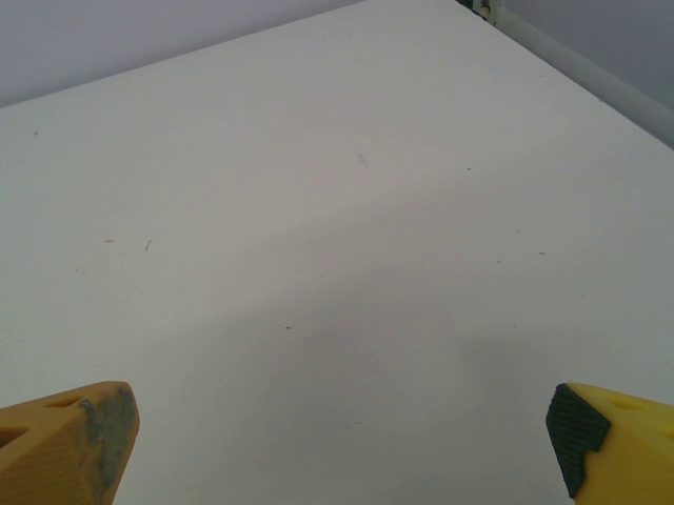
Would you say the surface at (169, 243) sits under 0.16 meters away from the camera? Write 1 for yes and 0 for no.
0
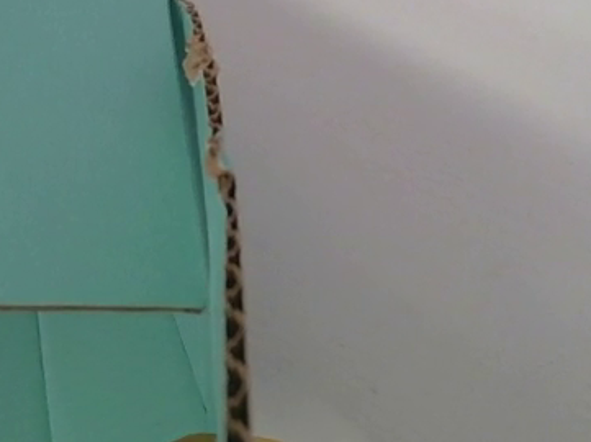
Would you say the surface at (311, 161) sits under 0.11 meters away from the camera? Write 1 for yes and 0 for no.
0
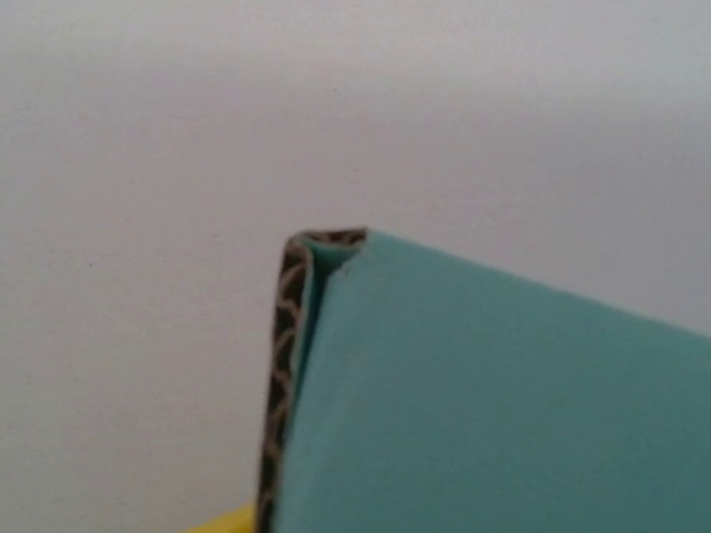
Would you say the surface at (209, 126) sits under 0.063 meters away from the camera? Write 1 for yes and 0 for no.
0
